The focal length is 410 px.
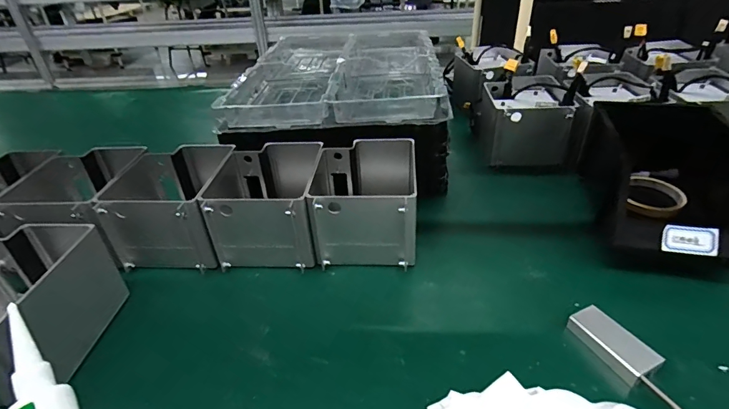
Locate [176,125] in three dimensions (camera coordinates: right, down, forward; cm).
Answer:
(-69.5, -29.3, 151.0)

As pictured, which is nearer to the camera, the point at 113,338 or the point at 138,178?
the point at 113,338

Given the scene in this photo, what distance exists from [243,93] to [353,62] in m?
0.24

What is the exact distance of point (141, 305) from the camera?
0.49 m

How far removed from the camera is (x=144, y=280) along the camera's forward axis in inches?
20.85

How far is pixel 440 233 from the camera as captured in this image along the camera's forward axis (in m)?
0.56

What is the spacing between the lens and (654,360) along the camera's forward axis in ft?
1.23

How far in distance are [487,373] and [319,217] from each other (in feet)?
0.81

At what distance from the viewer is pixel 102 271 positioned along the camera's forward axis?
1.500 feet

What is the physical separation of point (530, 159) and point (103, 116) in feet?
4.13

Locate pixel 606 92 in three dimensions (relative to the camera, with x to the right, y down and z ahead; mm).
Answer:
(434, -201, 730)

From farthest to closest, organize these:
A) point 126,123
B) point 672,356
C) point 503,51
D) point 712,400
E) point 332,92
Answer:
point 126,123 > point 503,51 > point 332,92 > point 672,356 > point 712,400

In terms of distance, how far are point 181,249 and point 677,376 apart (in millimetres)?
557

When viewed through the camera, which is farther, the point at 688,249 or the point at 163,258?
the point at 163,258

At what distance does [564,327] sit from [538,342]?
38 millimetres

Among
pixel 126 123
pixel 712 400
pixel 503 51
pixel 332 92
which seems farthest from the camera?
pixel 126 123

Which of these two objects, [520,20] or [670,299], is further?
[520,20]

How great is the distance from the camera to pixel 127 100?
4.247 feet

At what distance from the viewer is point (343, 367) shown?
40.4cm

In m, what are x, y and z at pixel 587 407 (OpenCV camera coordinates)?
(0.191, 0.174, 0.349)

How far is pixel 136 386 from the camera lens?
39.5cm

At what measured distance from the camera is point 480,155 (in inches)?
29.80
